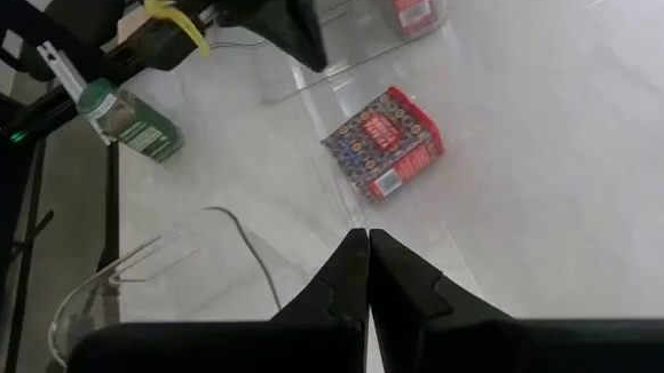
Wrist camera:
Measured from the camera, the spot at (76, 135) is two hundred twenty-four centimetres away.
The distance of the spot at (76, 135) from the spot at (56, 280) is about ninety-two centimetres.
The camera's distance to the spot at (56, 280) is greater than its distance to the spot at (231, 241) by one hundred forty centimetres.
The spot at (504, 203) lies at roughly twenty-nine centimetres from the camera.
Between the spot at (31, 280) and the spot at (166, 8), the more distant from the lens is the spot at (31, 280).
Looking through the camera, the spot at (471, 179) is about thirty-one centimetres away.
